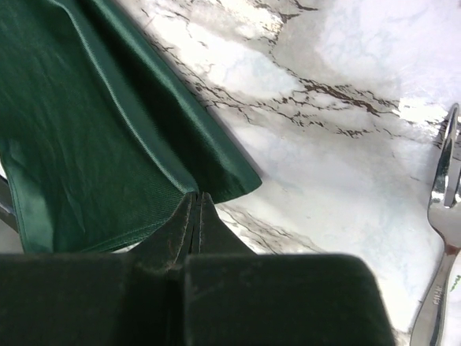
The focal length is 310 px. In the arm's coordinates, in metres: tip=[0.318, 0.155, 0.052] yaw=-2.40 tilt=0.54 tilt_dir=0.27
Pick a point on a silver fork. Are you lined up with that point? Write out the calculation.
Silver fork: pixel (444, 215)
Going straight down, the gripper lands at: (223, 168)
Error right in the picture ≈ 0.099 m
Error up in the picture ≈ 0.011 m (measured parallel to the ground, though from here the point appears below the landing spot)
Picture right, in the arm's axes = (cos(yaw), sin(yaw)) = (cos(-2.40), sin(-2.40)) = (-0.737, -0.675)
Picture up, in the arm's axes = (-sin(yaw), cos(yaw)) = (0.675, -0.737)
Move = error right × picture right + error up × picture up = 0.099 × (-0.737, -0.675) + 0.011 × (0.675, -0.737) = (-0.066, -0.075) m
Goal = tip + move = (0.318, 0.155) + (-0.066, -0.075) = (0.252, 0.080) m
Length of the move = √((-0.066)² + (-0.075)²) = 0.100 m
Lined up (within 0.02 m)? 0.100 ≥ 0.02, so no
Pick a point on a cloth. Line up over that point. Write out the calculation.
Cloth: pixel (102, 139)
Going straight down, the gripper lands at: (223, 168)
Error right in the picture ≈ -0.087 m
Error up in the picture ≈ -0.006 m (measured parallel to the ground, though from here the point appears above the landing spot)
Picture right, in the arm's axes = (cos(yaw), sin(yaw)) = (cos(-2.40), sin(-2.40)) = (-0.737, -0.675)
Picture up, in the arm's axes = (-sin(yaw), cos(yaw)) = (0.675, -0.737)
Move = error right × picture right + error up × picture up = -0.087 × (-0.737, -0.675) + (-0.006) × (0.675, -0.737) = (0.060, 0.063) m
Goal = tip + move = (0.318, 0.155) + (0.060, 0.063) = (0.378, 0.218) m
Length of the move = √(0.060² + 0.063²) = 0.087 m
Lined up already (within 0.02 m)? 0.087 ≥ 0.02, so no
